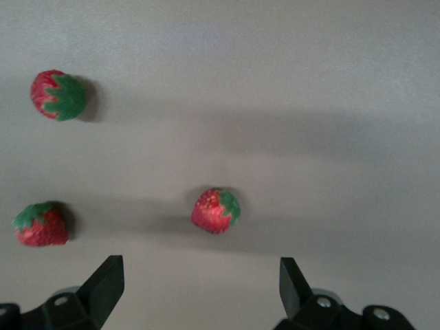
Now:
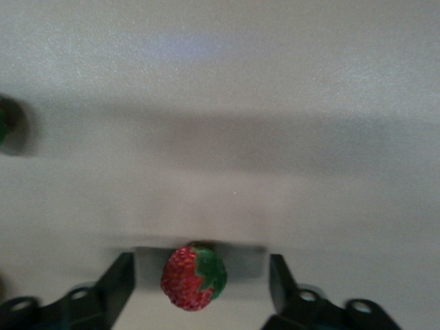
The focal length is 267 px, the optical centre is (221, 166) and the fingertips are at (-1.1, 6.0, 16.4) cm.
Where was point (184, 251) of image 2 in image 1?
[210, 192]
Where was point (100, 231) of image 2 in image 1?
[147, 182]
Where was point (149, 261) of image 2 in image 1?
[184, 202]
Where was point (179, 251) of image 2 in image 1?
[206, 192]
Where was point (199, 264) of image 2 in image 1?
[221, 199]
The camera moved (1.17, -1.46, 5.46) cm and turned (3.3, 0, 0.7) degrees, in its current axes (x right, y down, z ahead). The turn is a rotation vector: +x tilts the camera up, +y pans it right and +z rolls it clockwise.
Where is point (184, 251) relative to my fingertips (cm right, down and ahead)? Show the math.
In image 1: (210, 192)
Lens distortion: small
Without the rotation = (210, 192) rotated by (-3.3, 0, -0.7) degrees = (210, 208)
Parallax in y = 208 − 251 = -43 px
Pixels from centre = 208 − 166 = 42 px
Depth = (focal length × move down − pixels from centre × move ahead) ÷ parallax = (267 × (-1.46) − 42 × 5.46) ÷ (-43) = (-389.82 − 229.32) ÷ (-43) = -619.14 ÷ (-43) = 14.4 cm
Right of the camera = (x − centre x) × depth ÷ focal length = (184 − 221) × 14.4 ÷ 267 = -2.0 cm
Down from the camera = (y − centre y) × depth ÷ focal length = (251 − 166) × 14.4 ÷ 267 = 4.6 cm
From the fingertips = (right, down, depth) − fingertips = (-2.0, 4.6, 14.4) − (-1.1, 6.0, 16.4) = (-0.9, -1.4, -2.0) cm
Between the fingers? maybe
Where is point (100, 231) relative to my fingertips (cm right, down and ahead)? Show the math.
In image 1: (147, 182)
Lens distortion: small
Without the rotation = (147, 182) rotated by (-3.3, 0, -0.7) degrees = (147, 198)
Parallax in x = 147 − 100 = 47 px
Pixels from centre = 147 − 221 = -74 px
Depth = (focal length × move right − pixels from centre × move ahead) ÷ parallax = (267 × 1.17 − (-74) × 5.46) ÷ 47 = (312.39 − (-404.04)) ÷ 47 = 716.43 ÷ 47 = 15.2 cm
Right of the camera = (x − centre x) × depth ÷ focal length = (100 − 221) × 15.2 ÷ 267 = -6.9 cm
Down from the camera = (y − centre y) × depth ÷ focal length = (231 − 166) × 15.2 ÷ 267 = 3.7 cm
From the fingertips = (right, down, depth) − fingertips = (-6.9, 3.7, 15.2) − (-1.1, 6.0, 16.4) = (-5.8, -2.3, -1.2) cm
Between the fingers? no
